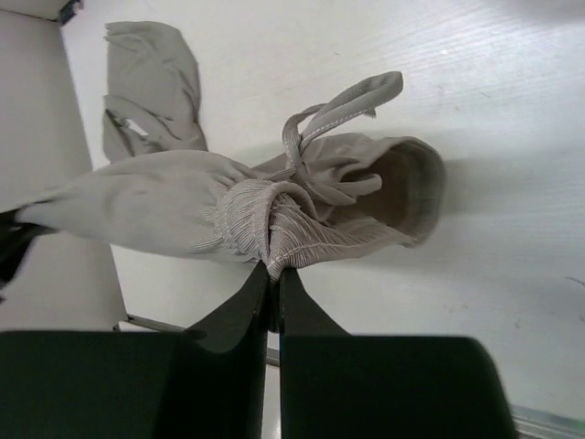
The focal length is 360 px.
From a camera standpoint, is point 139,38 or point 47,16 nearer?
point 139,38

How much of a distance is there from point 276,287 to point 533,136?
1.062 feet

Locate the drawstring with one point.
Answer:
(343, 105)

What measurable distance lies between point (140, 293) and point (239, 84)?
1.725ft

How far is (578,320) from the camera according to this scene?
12.81 inches

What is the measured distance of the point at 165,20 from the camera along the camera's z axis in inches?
22.43

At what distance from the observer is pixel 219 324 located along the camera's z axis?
8.1 centimetres

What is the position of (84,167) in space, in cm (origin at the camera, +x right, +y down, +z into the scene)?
(-51.0, -14.3, 88.7)

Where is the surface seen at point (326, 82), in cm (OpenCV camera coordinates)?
(4.6, -17.2, 42.9)

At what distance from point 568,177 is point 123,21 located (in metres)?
0.708

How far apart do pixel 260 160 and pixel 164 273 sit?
1.148ft

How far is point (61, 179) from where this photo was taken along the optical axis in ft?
2.776

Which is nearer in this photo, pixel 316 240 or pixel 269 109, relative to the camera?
pixel 316 240

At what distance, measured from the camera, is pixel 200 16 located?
525 mm

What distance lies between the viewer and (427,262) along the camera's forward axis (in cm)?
40.0

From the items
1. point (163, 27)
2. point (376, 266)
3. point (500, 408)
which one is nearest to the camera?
point (500, 408)

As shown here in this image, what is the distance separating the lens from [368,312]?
0.459 metres

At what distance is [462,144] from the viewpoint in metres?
0.355
